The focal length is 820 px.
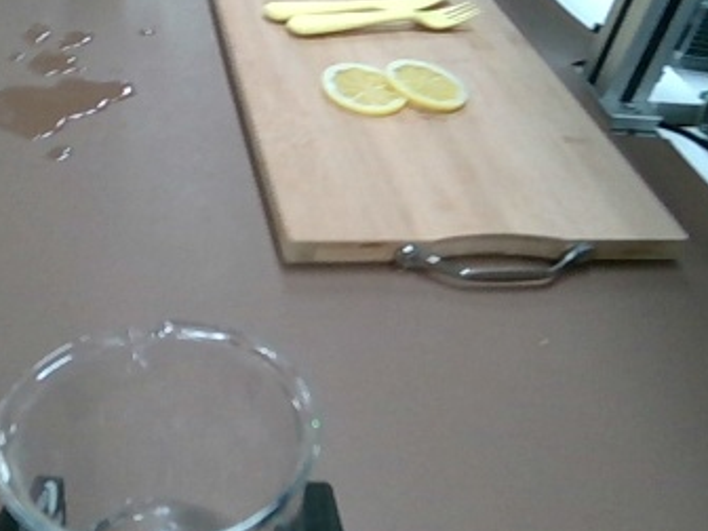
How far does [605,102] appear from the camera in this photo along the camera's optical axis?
2.033 feet

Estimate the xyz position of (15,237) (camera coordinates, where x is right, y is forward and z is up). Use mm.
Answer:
(-174, 401, 14)

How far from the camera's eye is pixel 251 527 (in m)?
0.124

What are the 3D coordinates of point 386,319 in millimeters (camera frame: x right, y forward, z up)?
(15, 418, -27)

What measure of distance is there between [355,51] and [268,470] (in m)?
0.470

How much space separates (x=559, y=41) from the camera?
701 mm

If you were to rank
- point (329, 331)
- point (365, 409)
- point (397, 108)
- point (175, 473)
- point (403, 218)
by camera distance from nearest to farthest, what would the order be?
point (175, 473), point (365, 409), point (329, 331), point (403, 218), point (397, 108)

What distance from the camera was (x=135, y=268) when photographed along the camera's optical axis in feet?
1.324

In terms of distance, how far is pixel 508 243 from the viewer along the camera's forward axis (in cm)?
46.6

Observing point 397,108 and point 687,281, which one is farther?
point 397,108

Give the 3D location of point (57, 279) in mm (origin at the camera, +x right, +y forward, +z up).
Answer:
(-145, 387, -7)

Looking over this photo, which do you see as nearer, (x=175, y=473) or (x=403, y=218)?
(x=175, y=473)

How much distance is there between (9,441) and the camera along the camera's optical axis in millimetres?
125

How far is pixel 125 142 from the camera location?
47.9 centimetres

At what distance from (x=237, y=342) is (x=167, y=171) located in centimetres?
34.0

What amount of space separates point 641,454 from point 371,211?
0.175 m

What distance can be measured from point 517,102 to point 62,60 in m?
0.313

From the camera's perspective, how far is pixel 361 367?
391 millimetres

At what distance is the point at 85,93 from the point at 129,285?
0.584ft

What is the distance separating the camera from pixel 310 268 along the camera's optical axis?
1.418 feet

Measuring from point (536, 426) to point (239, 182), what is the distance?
0.690 feet

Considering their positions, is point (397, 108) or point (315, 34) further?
point (315, 34)

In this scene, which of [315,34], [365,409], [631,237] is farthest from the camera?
[315,34]
